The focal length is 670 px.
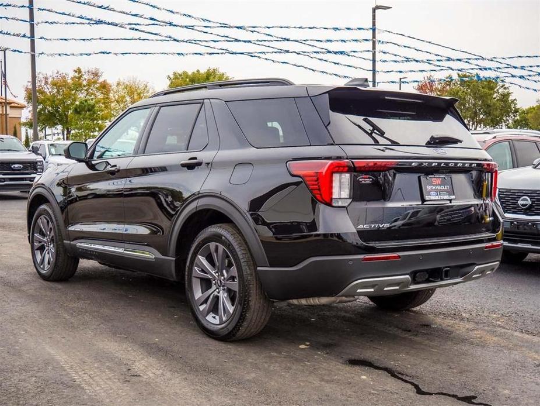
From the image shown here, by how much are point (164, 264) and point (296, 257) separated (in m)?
1.45

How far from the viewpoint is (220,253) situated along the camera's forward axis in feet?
15.7

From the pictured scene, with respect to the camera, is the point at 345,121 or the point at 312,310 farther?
the point at 312,310

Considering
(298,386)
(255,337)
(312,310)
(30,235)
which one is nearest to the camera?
(298,386)

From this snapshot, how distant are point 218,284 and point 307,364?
2.98 ft

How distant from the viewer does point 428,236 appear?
4488 mm

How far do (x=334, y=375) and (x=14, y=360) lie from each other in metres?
2.08

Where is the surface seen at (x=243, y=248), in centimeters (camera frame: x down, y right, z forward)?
(31, -18, 457)

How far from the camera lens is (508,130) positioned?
986 cm

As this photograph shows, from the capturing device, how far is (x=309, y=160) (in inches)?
168

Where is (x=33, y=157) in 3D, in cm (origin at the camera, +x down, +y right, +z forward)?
(-136, -709, 2008)

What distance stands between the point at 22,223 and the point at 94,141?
7221mm

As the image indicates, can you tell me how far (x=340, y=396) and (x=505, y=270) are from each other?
5.25 meters

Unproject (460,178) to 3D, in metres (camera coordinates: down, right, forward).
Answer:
(-0.17, 1.35, 4.75)

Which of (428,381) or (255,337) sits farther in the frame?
(255,337)

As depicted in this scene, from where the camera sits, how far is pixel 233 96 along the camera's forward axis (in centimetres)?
507

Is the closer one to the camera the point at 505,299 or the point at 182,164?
the point at 182,164

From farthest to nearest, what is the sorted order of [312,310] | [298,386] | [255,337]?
[312,310], [255,337], [298,386]

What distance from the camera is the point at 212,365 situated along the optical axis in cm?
429

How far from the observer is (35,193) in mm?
7219

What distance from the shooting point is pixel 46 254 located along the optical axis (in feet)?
23.1

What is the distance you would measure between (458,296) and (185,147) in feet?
10.4

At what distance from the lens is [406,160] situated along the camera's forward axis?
441 cm
